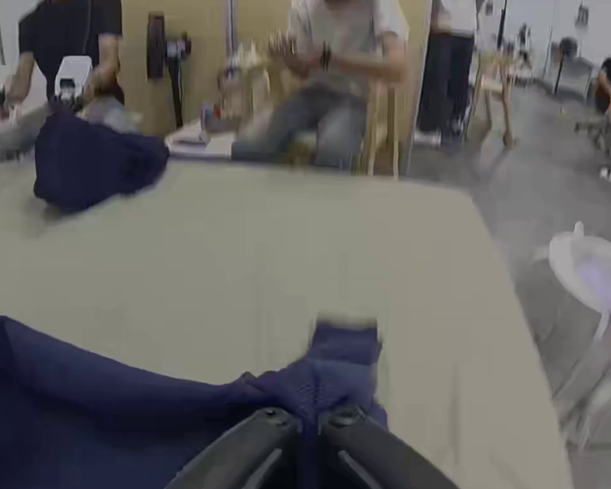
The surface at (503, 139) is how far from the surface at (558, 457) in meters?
It comes to 3.14 m.
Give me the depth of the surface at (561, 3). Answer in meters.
That's 4.72 m.
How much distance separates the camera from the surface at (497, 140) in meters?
Its depth is about 2.85 m.
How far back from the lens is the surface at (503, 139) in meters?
About 2.87 m.
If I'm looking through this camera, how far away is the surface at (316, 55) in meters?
Roughly 1.05 m from the viewpoint.
